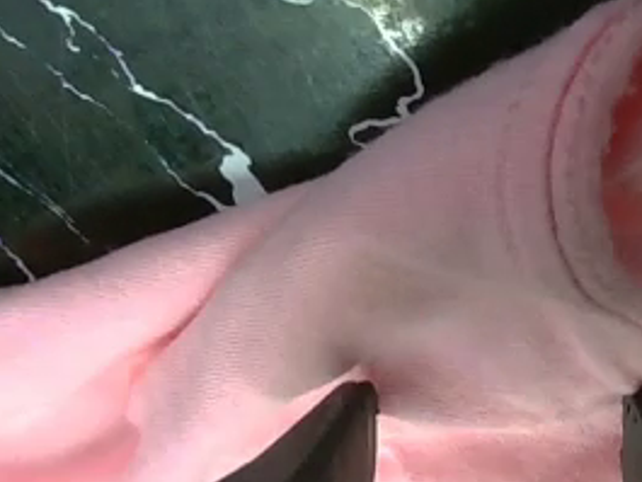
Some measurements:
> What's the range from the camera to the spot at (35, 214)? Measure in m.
0.188 m
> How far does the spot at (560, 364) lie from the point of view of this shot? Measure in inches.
5.2 in
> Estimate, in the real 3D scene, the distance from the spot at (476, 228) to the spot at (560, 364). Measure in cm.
2.7 cm
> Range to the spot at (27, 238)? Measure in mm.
195 mm
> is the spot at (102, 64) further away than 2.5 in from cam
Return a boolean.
True
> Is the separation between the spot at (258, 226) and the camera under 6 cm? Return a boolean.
False
